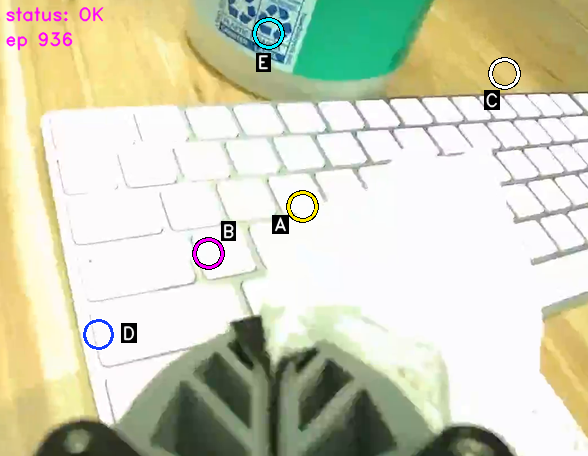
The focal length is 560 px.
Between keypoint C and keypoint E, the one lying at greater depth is keypoint C.
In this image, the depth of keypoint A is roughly 187 mm.
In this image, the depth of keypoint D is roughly 138 mm.
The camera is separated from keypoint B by 164 mm.
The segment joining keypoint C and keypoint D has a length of 281 mm.
